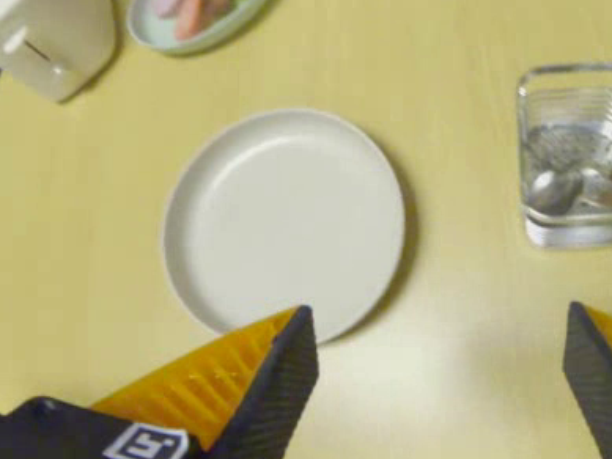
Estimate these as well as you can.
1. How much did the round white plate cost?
Can't tell from the photo.
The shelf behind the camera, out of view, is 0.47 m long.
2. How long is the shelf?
0.47 m
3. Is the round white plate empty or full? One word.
Empty
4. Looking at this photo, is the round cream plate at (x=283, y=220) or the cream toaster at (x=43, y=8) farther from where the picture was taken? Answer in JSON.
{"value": "cream toaster"}
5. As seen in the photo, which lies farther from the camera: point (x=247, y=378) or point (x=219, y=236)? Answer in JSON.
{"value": "point (x=219, y=236)"}
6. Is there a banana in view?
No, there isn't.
